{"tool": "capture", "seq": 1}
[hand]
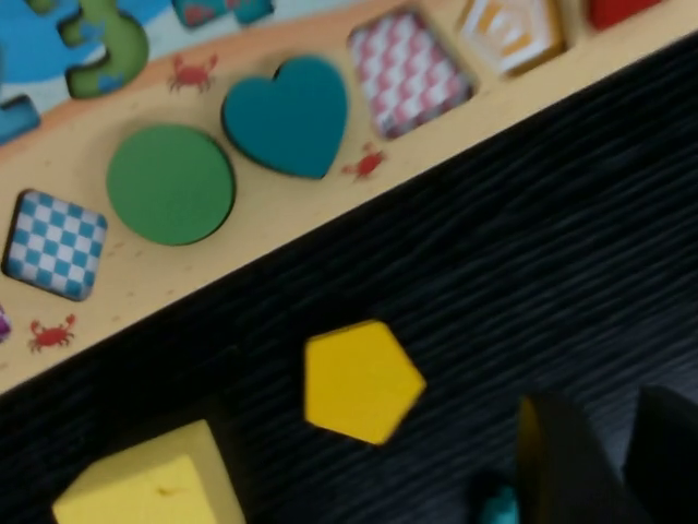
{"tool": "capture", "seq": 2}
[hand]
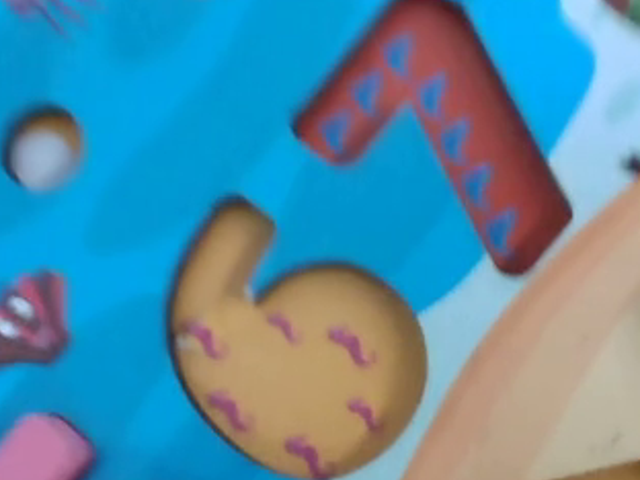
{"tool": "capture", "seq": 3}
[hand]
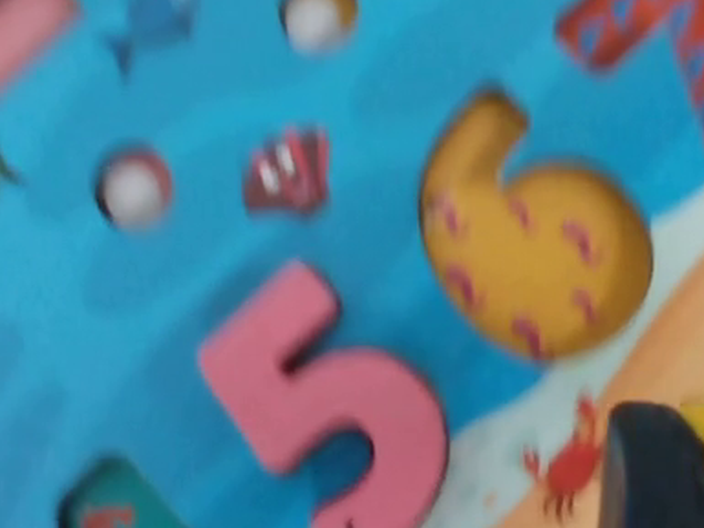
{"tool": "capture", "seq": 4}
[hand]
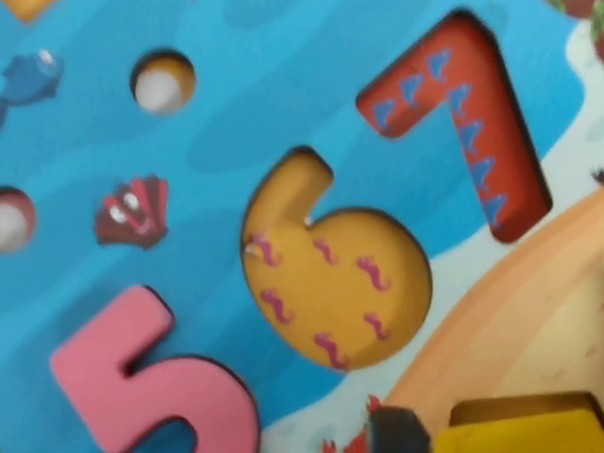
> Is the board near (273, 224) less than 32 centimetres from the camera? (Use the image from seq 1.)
Yes.
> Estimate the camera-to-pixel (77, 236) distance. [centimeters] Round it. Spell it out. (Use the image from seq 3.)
Seventeen centimetres.
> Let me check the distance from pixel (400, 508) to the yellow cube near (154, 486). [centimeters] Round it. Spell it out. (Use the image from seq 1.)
Eight centimetres.
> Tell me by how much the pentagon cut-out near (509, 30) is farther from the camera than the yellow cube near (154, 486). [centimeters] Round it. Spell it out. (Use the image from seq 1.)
Five centimetres.
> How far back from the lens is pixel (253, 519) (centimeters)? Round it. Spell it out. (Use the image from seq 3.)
Sixteen centimetres.
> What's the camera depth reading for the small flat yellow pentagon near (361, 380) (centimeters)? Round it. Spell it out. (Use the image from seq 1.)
Twenty centimetres.
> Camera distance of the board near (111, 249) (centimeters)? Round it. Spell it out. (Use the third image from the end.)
Seventeen centimetres.
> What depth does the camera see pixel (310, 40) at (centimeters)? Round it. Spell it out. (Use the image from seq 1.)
Twenty-one centimetres.
